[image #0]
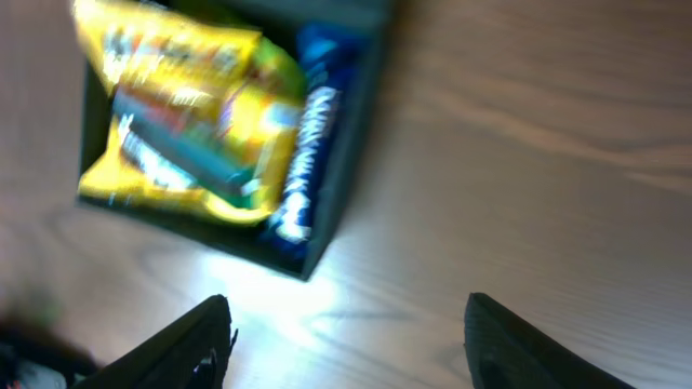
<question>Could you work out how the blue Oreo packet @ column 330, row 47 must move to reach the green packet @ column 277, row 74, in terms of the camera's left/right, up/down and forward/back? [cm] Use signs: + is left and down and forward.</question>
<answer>[4.0, 1.6, 1.0]</answer>
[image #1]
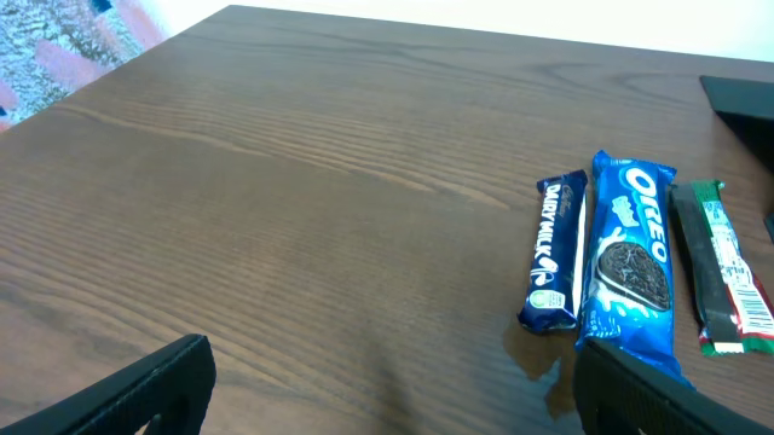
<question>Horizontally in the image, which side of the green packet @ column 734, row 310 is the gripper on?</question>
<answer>left</answer>
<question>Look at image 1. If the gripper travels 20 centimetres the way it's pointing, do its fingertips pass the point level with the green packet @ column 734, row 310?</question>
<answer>Yes</answer>
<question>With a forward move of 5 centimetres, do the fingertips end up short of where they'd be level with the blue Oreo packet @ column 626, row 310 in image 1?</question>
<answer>Yes</answer>
